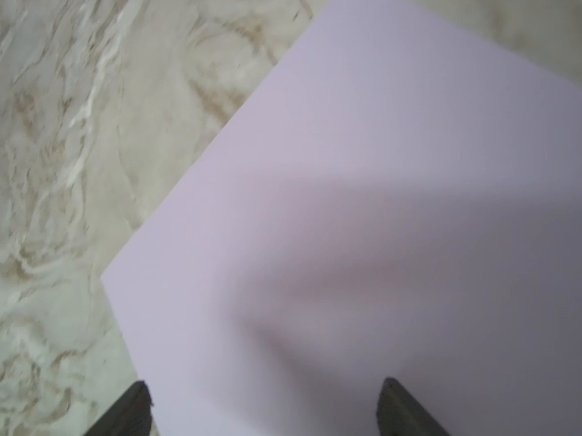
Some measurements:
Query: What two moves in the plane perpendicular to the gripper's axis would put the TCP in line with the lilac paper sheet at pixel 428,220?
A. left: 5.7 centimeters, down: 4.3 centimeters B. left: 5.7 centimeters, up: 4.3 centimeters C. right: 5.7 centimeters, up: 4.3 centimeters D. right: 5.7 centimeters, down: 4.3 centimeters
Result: C. right: 5.7 centimeters, up: 4.3 centimeters
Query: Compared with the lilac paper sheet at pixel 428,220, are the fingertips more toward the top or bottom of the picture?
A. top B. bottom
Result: B. bottom
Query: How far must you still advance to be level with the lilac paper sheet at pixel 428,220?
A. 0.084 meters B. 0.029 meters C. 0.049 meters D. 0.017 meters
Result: B. 0.029 meters
